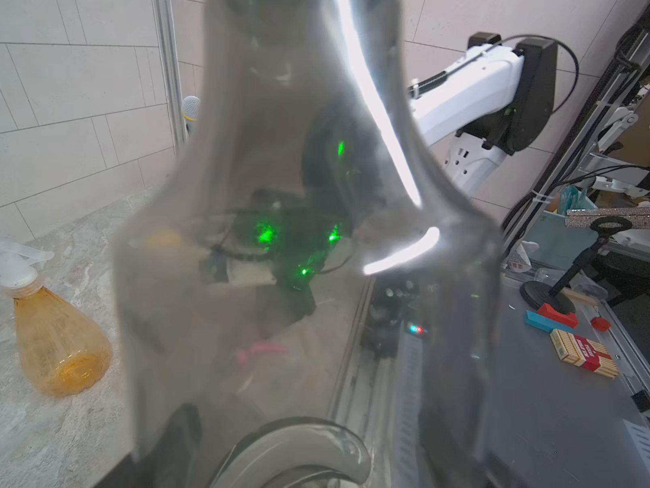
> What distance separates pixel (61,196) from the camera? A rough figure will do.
About 60 centimetres from the camera.
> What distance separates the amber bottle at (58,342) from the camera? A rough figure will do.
About 32 centimetres from the camera.
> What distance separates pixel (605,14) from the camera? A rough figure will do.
About 51 centimetres from the camera.
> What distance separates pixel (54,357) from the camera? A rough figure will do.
About 32 centimetres from the camera.
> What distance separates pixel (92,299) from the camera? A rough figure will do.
About 46 centimetres from the camera.
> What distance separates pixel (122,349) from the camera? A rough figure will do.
About 40 centimetres from the camera.
